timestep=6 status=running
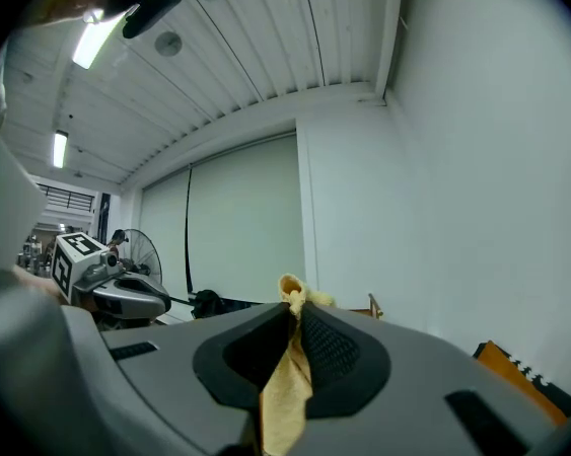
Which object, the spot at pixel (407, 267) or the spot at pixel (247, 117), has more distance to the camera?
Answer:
The spot at pixel (247, 117).
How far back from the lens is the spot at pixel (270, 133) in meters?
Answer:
1.8 m.
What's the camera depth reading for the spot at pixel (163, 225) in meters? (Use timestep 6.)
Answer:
2.4 m.
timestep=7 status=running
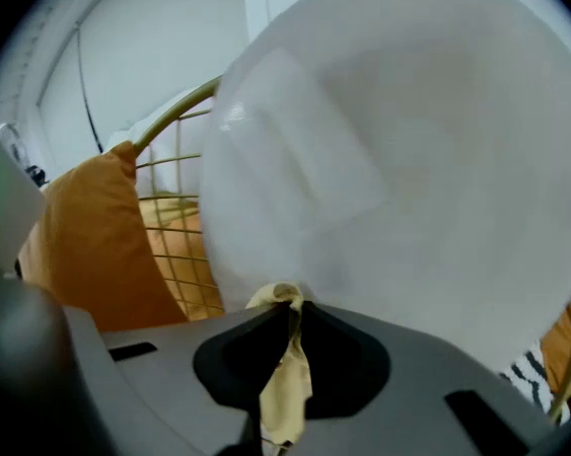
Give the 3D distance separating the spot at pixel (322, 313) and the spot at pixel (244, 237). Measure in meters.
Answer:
0.1 m.
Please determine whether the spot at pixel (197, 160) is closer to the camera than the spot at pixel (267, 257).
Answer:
No.
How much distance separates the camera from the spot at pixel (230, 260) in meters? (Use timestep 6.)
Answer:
1.8 m.
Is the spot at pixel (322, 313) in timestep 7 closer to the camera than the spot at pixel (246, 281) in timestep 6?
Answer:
Yes.
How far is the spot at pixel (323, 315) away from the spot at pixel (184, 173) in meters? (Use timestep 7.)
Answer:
0.3 m.
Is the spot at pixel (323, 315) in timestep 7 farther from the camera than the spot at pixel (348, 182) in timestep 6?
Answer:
No.
